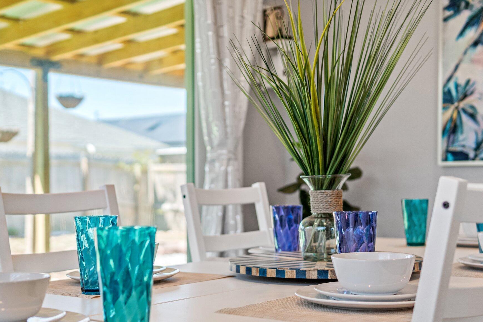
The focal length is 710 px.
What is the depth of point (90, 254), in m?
1.447
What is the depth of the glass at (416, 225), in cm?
251.8
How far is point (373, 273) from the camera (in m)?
1.328
